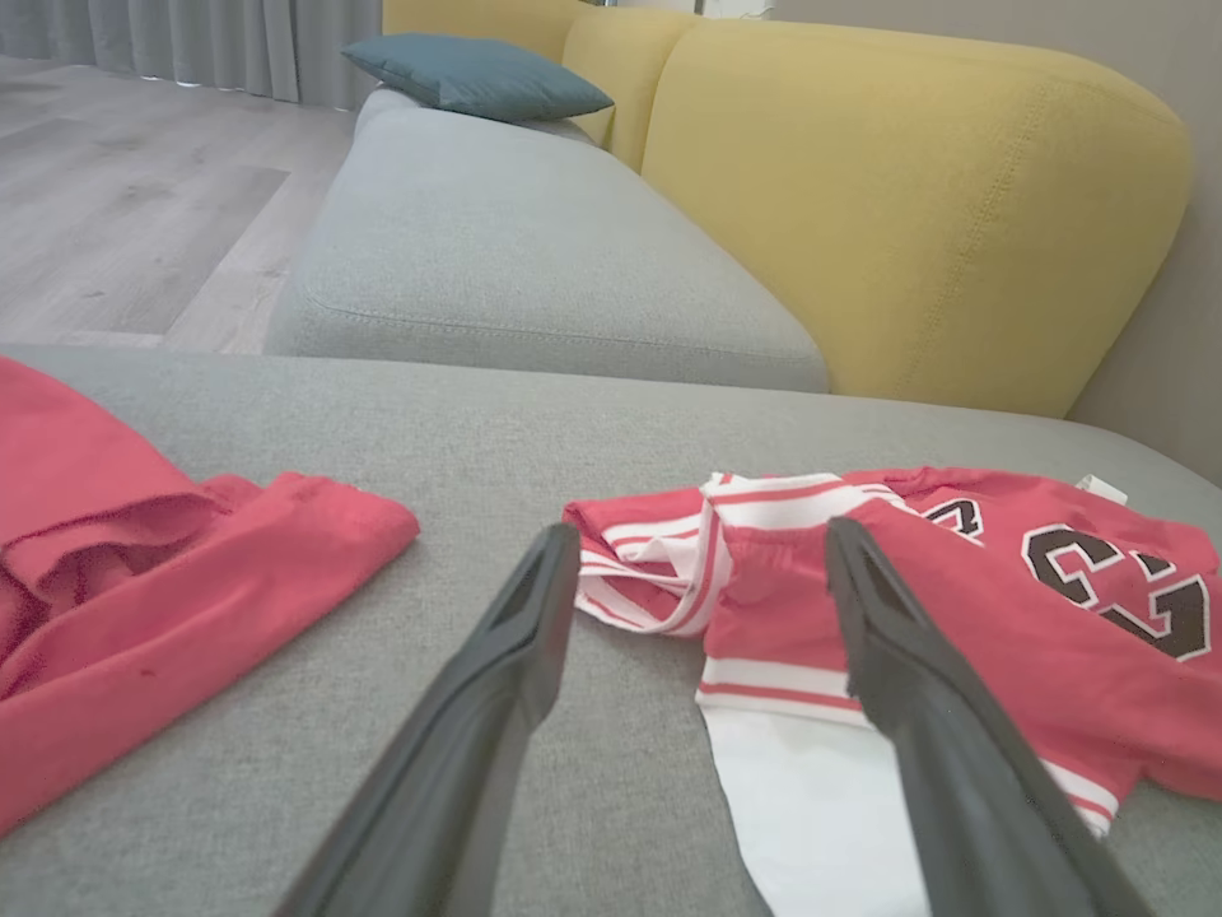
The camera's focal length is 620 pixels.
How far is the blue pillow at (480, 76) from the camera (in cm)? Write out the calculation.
True size ~ 65.7 cm
Edge pixels: (344, 50), (613, 103)
Apparent size = sqrt((613 - 344)**2 + (103 - 50)**2) = 274 px
Distance = focal length * true size / apparent size = 620 * 65.7 / 274 = 148.7 cm
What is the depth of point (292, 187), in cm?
177.5
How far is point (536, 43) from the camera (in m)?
2.308
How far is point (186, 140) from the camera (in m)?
1.932
